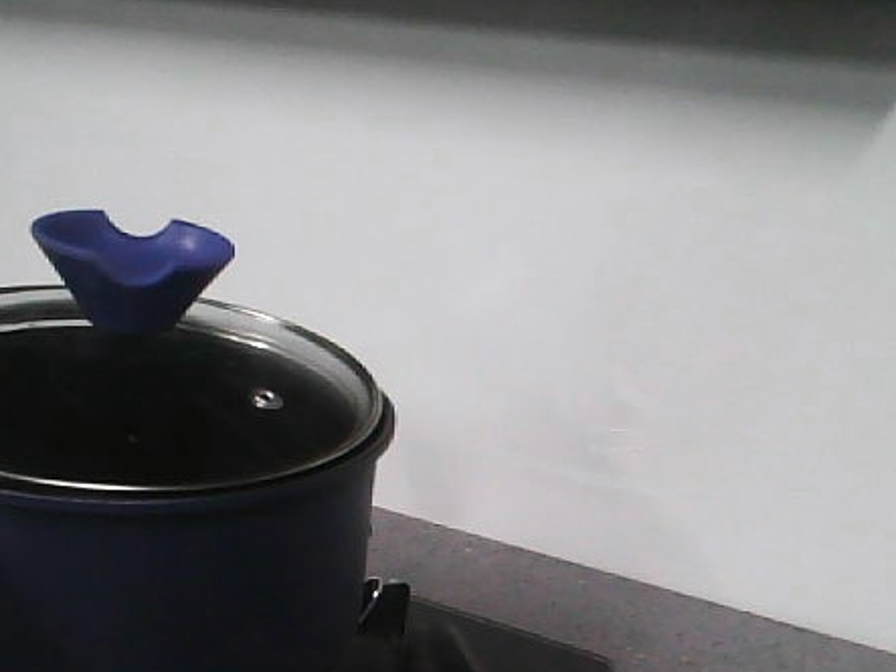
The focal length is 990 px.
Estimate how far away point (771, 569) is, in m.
0.525
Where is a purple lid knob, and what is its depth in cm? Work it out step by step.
Position in the image: (132, 284)
Edges: (121, 333), (133, 234)
Size in pixels = sqrt((133 - 121)^2 + (333 - 234)^2) = 100 px
Real size: about 3.1 cm
Distance from the camera = focal length * real size / size in pixels = 990 * 3.1 / 100 = 30.7 cm
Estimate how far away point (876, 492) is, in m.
0.492
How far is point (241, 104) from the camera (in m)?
0.569
